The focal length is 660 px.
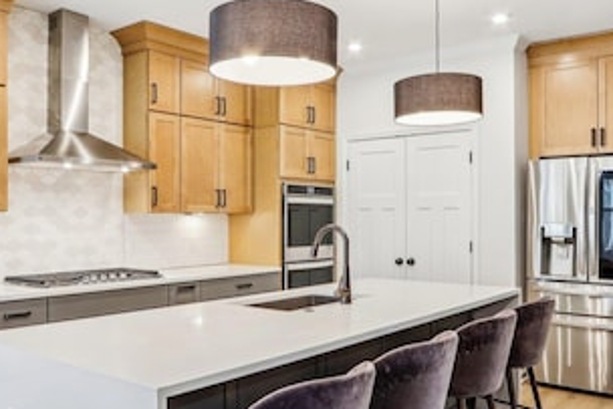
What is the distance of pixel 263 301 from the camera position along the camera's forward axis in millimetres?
3161

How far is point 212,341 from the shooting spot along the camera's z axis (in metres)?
2.10

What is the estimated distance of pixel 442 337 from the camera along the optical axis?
90.0 inches

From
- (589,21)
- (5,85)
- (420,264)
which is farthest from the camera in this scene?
(420,264)

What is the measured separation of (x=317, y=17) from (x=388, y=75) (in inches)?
142

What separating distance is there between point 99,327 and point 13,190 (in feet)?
7.37

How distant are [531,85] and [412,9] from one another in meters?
1.46

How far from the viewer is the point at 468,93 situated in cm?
322

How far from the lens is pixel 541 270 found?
486 centimetres

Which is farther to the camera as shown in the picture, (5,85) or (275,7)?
(5,85)

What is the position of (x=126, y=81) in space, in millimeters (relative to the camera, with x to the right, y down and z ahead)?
(-1343, -912, 4881)

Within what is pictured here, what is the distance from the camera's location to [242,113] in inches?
215

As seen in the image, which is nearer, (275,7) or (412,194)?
(275,7)

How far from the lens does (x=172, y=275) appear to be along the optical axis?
4652mm

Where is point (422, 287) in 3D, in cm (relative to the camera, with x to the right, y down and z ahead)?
(66, 47, 372)

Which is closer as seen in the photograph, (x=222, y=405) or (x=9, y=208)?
(x=222, y=405)

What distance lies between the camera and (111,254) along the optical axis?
15.6 feet

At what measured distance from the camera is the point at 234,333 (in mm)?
2247

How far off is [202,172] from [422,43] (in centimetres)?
198

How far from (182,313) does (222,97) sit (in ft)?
9.39

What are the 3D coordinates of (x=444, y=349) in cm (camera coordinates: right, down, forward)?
(48, 50, 226)

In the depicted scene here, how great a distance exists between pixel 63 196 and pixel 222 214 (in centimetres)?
147

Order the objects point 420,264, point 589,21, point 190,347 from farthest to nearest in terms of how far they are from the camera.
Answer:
point 420,264, point 589,21, point 190,347
